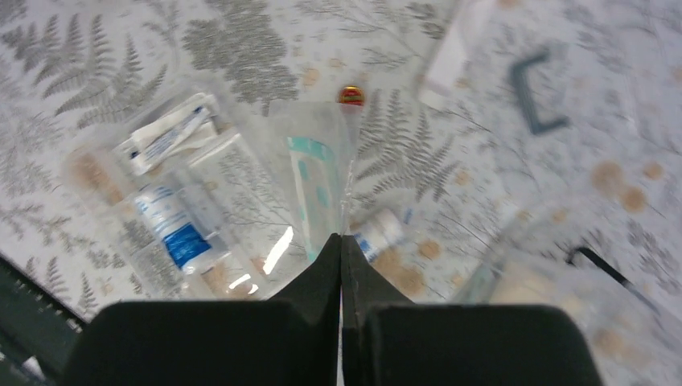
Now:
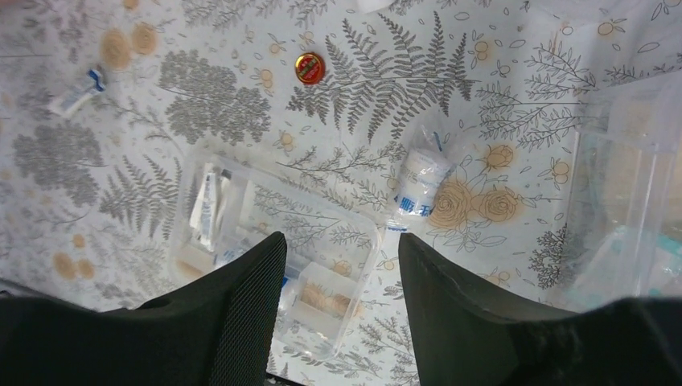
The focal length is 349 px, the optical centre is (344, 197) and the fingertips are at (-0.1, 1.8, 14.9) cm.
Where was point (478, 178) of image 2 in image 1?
[408, 255]
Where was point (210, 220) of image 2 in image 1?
[166, 148]
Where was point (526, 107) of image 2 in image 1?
[463, 229]
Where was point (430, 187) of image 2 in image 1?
[386, 245]
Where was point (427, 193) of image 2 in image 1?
[382, 247]
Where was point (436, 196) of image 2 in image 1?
[384, 253]
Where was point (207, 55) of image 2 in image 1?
[274, 17]
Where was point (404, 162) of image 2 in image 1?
[373, 213]
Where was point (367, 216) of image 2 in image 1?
[318, 236]
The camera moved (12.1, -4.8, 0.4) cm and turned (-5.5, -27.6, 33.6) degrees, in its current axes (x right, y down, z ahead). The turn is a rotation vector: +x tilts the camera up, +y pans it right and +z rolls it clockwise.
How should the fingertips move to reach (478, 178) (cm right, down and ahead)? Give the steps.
Match in image 1: (408, 255)
Lens distortion: small
With the camera's turn undone = (408, 255) rotated by (5.5, 27.6, -33.6) degrees = (623, 119)
Shift in x = 623 − 478 = 145 px
Pixels from centre = 623 − 344 = 279 px
Depth = (focal length × move right − pixels from centre × move ahead) / shift = (349 × 12.1 − 279 × 0.4) / 145 = (4222.9 − 111.6) / 145 = 4111.3 / 145 = 28.4 cm
Right of the camera = (x − centre x) × depth / focal length = (478 − 344) × 28.4 / 349 = 10.9 cm
Down from the camera = (y − centre y) × depth / focal length = (178 − 197) × 28.4 / 349 = -1.5 cm
From the fingertips = (right, down, depth) − fingertips = (10.9, -1.5, 28.4) − (-0.1, 1.8, 14.9) = (11.0, -3.3, 13.5) cm
Is that point where the fingertips would close? no
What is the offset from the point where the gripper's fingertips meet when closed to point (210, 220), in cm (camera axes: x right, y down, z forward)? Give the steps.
Match in image 1: (166, 148)
Lens distortion: small
With the camera's turn undone = (166, 148) rotated by (5.5, 27.6, -33.6) degrees = (332, 173)
Shift in x = 332 − 210 = 122 px
Pixels from centre = 332 − 344 = -12 px
Depth = (focal length × move right − pixels from centre × move ahead) / shift = (349 × 12.1 − (-12) × 0.4) / 122 = (4222.9 − (-4.8)) / 122 = 4227.7 / 122 = 34.7 cm
Right of the camera ≈ -13.4 cm
Down from the camera ≈ 2.4 cm
From the fingertips = (right, down, depth) − fingertips = (-13.4, 2.4, 34.7) − (-0.1, 1.8, 14.9) = (-13.3, 0.6, 19.8) cm
Is that point where the fingertips would close? no
